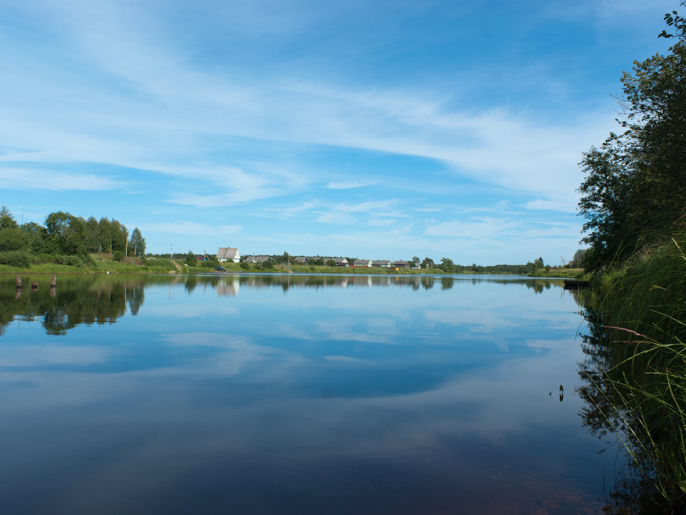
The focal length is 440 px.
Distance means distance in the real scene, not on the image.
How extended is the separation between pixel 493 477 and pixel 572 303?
89.8ft

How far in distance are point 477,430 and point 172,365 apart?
664 cm

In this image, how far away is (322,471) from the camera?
16.0ft

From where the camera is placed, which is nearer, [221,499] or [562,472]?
[221,499]

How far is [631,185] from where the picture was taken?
28972 millimetres

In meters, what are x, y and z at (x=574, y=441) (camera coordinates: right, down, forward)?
(3.19, 2.55, 6.09)

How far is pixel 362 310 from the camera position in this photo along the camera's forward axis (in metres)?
22.0

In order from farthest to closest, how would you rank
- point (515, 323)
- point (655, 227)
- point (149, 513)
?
point (515, 323)
point (655, 227)
point (149, 513)

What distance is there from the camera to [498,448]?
18.7 feet

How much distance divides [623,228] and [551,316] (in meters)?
16.5

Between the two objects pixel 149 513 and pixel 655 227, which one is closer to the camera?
pixel 149 513

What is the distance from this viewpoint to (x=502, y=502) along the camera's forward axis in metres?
4.37

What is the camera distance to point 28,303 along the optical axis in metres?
21.2

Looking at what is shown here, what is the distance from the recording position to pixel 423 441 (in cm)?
583

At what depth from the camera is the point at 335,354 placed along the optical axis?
445 inches

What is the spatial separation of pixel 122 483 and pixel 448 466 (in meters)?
3.59

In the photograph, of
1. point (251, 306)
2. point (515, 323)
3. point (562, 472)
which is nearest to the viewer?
point (562, 472)

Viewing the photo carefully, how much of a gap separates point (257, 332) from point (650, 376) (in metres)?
11.0

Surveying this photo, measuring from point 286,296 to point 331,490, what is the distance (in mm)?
26166

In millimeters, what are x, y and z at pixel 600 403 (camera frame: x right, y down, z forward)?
(4627, 2619, 7939)

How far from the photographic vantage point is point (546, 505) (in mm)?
4409

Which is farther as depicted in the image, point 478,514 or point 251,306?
point 251,306

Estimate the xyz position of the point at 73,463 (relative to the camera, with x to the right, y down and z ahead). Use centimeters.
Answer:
(-306, 233, 487)
